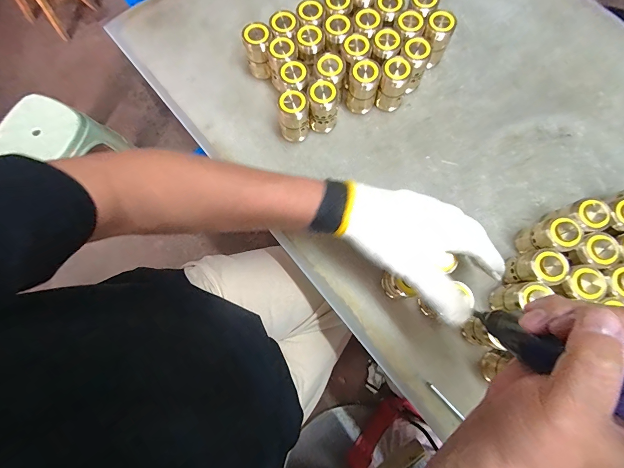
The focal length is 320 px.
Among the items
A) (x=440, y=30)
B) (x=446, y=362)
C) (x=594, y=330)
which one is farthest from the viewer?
(x=440, y=30)

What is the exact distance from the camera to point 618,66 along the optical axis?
1.464 feet

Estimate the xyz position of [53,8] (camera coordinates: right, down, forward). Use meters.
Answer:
(-1.109, -0.970, 1.371)

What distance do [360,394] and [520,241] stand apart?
0.843 m

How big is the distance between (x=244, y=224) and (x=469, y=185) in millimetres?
300

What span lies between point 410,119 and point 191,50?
13.38 inches

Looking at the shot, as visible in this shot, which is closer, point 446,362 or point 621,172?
point 446,362

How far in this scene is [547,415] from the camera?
0.547ft

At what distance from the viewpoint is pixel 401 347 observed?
1.249 feet

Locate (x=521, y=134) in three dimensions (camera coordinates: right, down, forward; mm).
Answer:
(285, -135, 434)

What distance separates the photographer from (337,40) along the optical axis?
418 mm

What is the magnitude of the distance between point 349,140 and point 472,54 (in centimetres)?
22.9

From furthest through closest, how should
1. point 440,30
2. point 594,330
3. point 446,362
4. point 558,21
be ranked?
point 558,21
point 440,30
point 446,362
point 594,330

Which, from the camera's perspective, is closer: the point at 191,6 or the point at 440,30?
the point at 440,30

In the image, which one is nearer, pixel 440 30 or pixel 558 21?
pixel 440 30

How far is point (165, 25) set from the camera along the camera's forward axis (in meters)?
0.491

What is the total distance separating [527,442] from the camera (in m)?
0.177

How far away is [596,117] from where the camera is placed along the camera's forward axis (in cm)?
43.4

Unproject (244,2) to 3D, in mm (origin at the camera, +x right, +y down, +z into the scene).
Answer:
(-105, -361, 498)

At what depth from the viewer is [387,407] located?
3.286ft

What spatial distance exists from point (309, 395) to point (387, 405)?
61.6 cm

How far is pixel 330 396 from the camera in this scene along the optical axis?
1.065m

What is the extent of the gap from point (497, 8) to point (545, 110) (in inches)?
7.07
